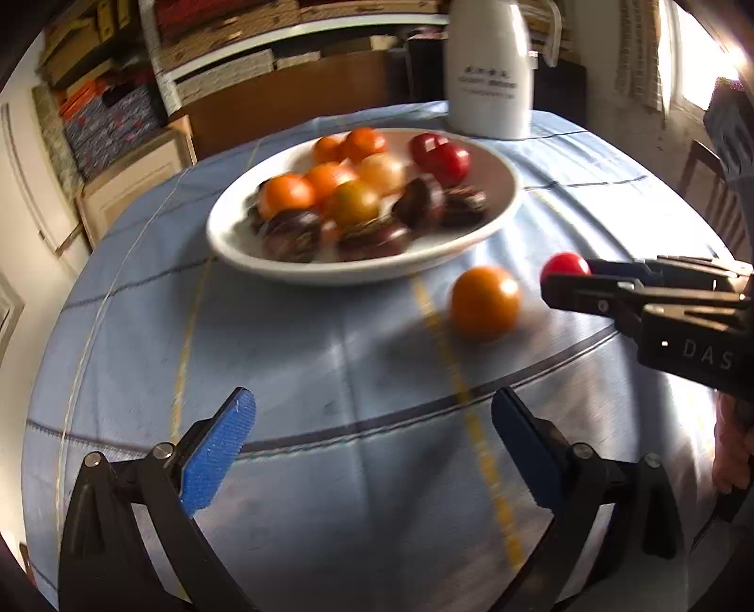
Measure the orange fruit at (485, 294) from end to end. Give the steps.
Physical size ≈ 3.6 cm
Edges: (485, 266), (485, 341)
Size in pixels = 341 - 266 = 75 px
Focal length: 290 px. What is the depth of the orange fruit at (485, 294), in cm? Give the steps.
Depth = focal length * physical size / size in pixels = 290 * 3.6 / 75 = 13.9 cm
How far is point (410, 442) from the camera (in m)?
0.118
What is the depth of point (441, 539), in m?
0.088
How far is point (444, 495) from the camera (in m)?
0.100
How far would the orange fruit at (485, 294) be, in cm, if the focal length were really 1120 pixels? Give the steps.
Depth = focal length * physical size / size in pixels = 1120 * 3.6 / 75 = 53.8 cm
